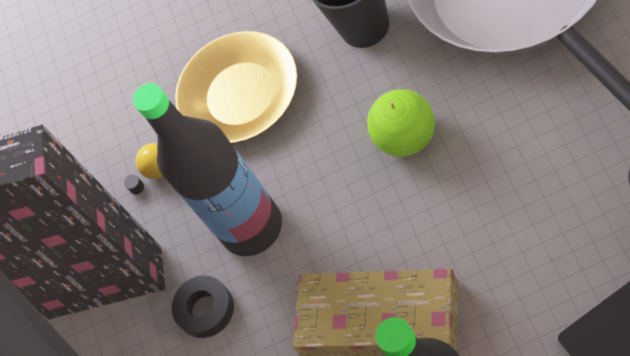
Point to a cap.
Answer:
(134, 184)

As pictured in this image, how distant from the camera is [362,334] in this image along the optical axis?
4.526ft

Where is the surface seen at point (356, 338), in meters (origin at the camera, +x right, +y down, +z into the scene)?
(0.043, 0.167, 1.380)

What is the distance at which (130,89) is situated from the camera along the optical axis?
1656 millimetres

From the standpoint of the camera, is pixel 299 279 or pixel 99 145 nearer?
pixel 299 279

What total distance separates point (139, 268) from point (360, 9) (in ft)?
1.247

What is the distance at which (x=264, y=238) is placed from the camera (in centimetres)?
148.3

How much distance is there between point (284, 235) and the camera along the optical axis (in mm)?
1502

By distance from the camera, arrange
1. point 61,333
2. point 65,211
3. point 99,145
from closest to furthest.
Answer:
1. point 65,211
2. point 61,333
3. point 99,145

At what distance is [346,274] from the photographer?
1.416 m

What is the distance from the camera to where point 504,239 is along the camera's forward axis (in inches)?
56.03

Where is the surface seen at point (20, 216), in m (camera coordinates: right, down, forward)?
(-0.292, 0.038, 1.322)

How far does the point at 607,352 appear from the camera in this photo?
1328mm

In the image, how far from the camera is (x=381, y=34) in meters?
1.572

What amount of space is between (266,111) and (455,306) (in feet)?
1.140

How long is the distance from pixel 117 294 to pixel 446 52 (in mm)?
469

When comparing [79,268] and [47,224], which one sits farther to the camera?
[79,268]

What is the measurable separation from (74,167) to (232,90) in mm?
318

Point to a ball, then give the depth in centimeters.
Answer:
(148, 162), 155.0 centimeters
